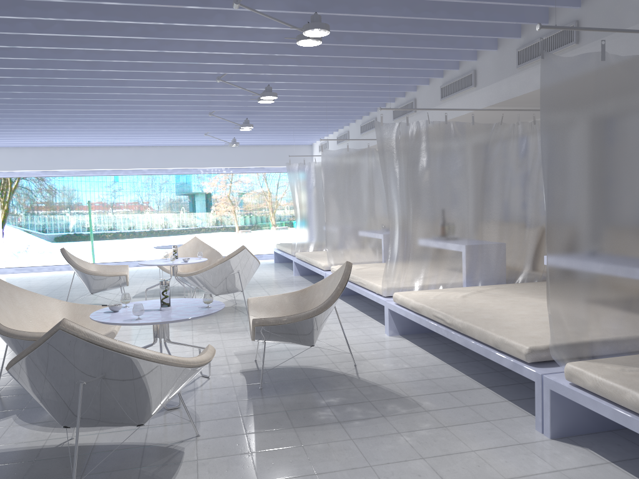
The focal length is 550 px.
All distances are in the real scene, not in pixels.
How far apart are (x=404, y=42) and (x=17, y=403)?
3.88 metres

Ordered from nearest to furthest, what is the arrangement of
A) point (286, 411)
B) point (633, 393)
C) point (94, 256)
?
1. point (633, 393)
2. point (286, 411)
3. point (94, 256)

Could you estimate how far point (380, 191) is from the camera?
23.3ft

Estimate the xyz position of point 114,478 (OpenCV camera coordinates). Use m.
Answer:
(-0.90, 1.05, 2.43)

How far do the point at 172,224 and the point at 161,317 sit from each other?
402 inches

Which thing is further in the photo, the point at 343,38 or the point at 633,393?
the point at 343,38

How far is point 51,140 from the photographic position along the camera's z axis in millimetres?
10108

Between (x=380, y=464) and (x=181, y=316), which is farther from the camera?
(x=181, y=316)

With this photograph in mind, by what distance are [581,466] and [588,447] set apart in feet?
0.71

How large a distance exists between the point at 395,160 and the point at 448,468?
291 centimetres

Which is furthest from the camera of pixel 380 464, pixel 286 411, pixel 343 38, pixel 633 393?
pixel 343 38

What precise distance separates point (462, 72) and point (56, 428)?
4577 millimetres

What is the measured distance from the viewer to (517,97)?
4.60 meters

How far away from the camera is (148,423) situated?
3038 millimetres

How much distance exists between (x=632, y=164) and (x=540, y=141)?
7.91 feet

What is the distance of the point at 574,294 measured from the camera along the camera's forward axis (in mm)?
2744

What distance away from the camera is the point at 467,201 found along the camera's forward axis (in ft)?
16.2

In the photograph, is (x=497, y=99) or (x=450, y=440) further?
(x=497, y=99)

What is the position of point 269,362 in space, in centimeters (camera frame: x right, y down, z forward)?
(-37, 92, 413)

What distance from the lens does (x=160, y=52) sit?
483cm

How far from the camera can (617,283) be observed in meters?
2.76

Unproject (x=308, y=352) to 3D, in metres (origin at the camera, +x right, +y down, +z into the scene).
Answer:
(-0.09, 0.90, 4.37)

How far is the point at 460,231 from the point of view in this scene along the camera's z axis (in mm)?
4970
